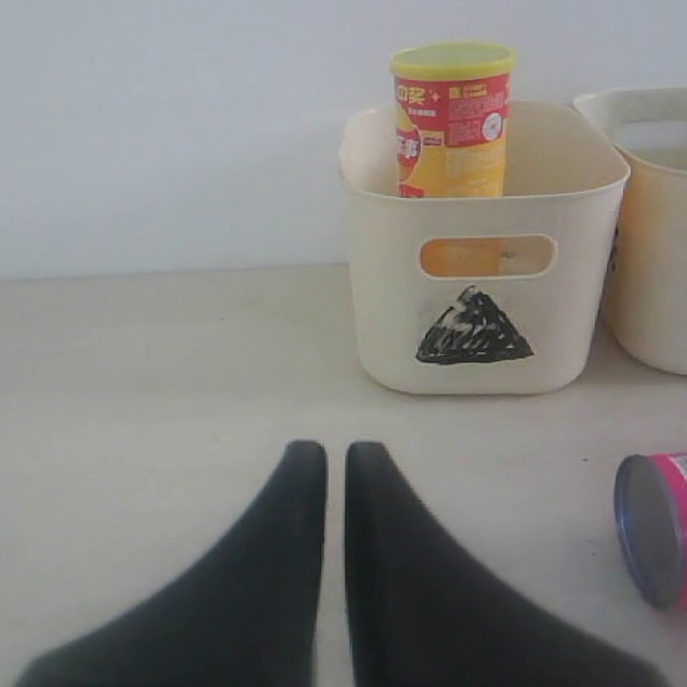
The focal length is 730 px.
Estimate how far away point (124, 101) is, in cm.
61.3
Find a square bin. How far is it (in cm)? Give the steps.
Pixel: (500, 323)
Edges: (350, 256), (610, 244)
Size in the image = √((610 − 350)² + (256 − 244)²) = 260 px
True size ≈ 15.8 cm
Depth = focal length × true size ÷ size in the image = 730 × 15.8 ÷ 260 = 44.4 cm
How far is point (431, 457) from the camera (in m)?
0.437
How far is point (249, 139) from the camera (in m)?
0.634
